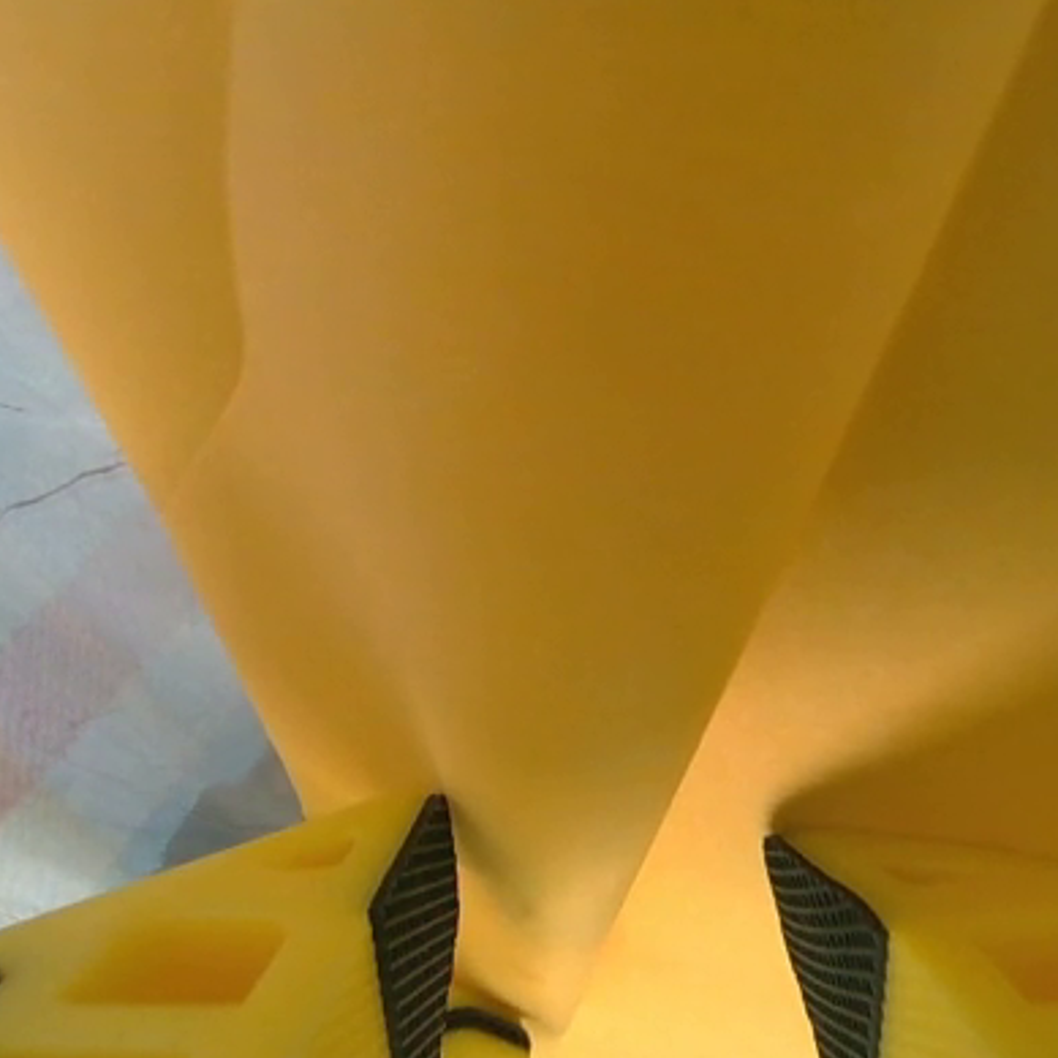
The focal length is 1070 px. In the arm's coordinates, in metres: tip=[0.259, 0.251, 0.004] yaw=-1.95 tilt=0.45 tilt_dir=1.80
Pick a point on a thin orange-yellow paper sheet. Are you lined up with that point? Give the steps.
Thin orange-yellow paper sheet: pixel (741, 305)
Where the gripper would land: (632, 847)
Error right in the picture ~ 0.006 m
Error up in the picture ~ 0.056 m
Picture right, in the arm's axes = (cos(yaw), sin(yaw)) = (cos(-1.95), sin(-1.95)) = (-0.370, -0.929)
Picture up, in the arm's axes = (-sin(yaw), cos(yaw)) = (0.929, -0.370)
Move = error right * picture right + error up * picture up = 0.006 * (-0.370, -0.929) + 0.056 * (0.929, -0.370) = (0.050, -0.026) m
Target = tip + move = (0.259, 0.251) + (0.050, -0.026) = (0.309, 0.225) m
Distance to move = sqrt(0.050**2 + (-0.026)**2) = 0.056 m
Lined up (within 0.02 m)? 0.056 >= 0.02, so no
